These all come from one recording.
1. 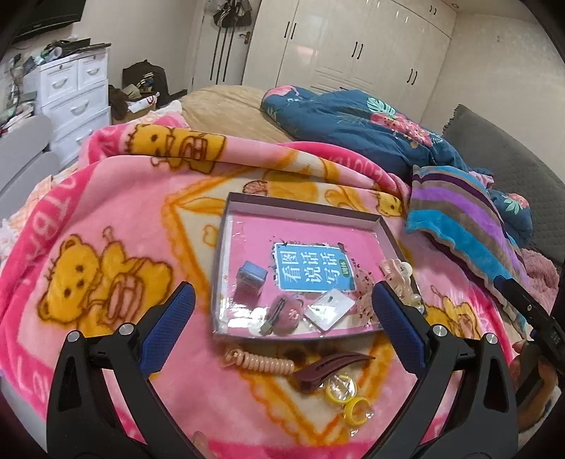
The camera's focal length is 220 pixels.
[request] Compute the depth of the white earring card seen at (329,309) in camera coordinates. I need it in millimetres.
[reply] 268
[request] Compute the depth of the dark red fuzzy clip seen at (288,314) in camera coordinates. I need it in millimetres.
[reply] 229
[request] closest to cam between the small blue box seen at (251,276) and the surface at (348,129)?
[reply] small blue box seen at (251,276)
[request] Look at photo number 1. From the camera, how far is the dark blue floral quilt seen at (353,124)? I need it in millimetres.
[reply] 590
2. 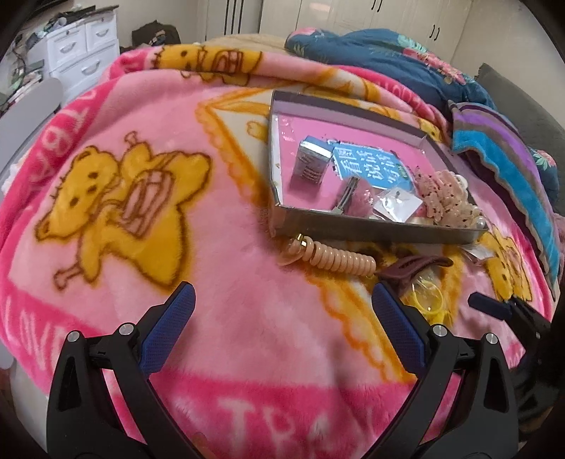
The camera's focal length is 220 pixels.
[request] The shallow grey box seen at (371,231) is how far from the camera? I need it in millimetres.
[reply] 178
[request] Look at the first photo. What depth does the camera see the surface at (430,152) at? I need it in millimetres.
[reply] 557
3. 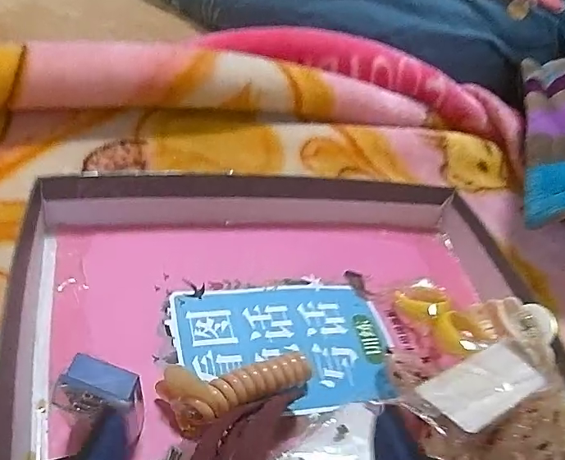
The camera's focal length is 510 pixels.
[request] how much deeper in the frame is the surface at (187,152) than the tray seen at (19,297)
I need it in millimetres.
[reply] 176
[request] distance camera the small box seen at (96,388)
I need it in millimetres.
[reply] 182
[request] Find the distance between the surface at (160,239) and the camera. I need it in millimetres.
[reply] 320
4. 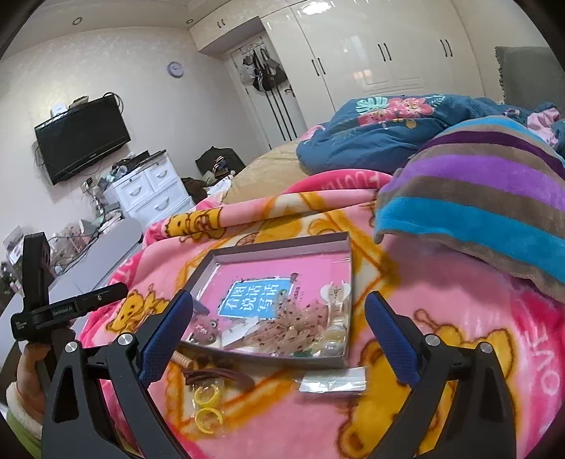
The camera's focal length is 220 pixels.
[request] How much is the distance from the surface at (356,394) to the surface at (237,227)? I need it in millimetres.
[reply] 515
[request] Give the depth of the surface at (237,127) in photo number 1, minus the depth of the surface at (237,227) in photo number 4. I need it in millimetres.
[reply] 94
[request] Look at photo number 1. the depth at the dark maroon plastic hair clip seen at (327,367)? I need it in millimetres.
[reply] 196
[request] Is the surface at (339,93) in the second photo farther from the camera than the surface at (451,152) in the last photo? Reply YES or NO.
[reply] YES
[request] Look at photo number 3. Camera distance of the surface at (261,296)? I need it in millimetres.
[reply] 298
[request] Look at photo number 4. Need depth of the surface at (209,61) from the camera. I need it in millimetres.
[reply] 2427
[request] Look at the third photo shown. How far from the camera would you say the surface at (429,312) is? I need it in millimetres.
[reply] 297
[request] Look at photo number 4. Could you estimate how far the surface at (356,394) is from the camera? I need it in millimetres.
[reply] 180
